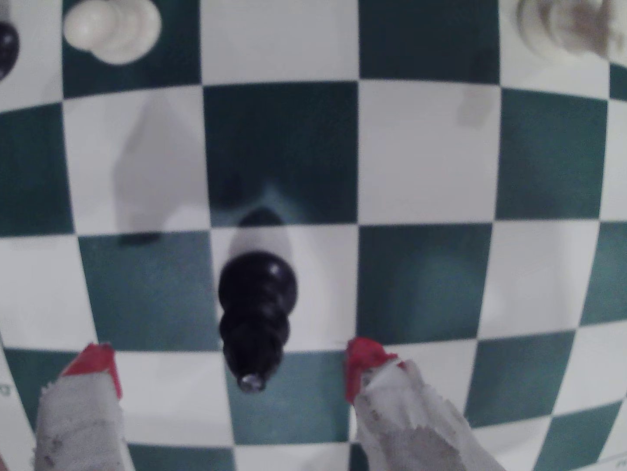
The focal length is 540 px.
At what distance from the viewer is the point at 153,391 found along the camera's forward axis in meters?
0.153

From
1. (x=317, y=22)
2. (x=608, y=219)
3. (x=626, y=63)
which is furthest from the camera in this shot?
(x=608, y=219)

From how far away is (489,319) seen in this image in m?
0.150

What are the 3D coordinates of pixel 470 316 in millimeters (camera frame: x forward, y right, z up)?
(150, 46, -23)

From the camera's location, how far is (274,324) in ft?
0.389

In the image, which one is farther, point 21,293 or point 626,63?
point 21,293

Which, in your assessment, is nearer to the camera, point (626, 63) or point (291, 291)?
point (626, 63)

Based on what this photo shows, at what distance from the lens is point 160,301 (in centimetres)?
14.2

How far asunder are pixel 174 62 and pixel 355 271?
71mm

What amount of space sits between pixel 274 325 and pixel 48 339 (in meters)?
0.078

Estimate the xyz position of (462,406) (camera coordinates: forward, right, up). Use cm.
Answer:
(16.2, 4.9, -5.6)

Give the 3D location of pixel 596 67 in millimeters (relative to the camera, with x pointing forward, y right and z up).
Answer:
(124, 81, 48)

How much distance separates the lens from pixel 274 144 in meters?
0.129

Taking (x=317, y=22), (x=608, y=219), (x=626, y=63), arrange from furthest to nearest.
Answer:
(x=608, y=219) > (x=317, y=22) > (x=626, y=63)

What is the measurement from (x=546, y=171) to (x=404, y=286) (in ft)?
0.170

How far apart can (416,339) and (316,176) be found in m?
0.057

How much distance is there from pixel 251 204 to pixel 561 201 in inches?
3.40

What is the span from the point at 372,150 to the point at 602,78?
7.3 centimetres

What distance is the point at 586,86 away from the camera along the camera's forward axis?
0.414ft

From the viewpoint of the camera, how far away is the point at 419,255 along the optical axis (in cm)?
14.2

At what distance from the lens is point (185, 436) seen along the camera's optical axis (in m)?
0.161

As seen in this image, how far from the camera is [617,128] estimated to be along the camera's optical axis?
131mm
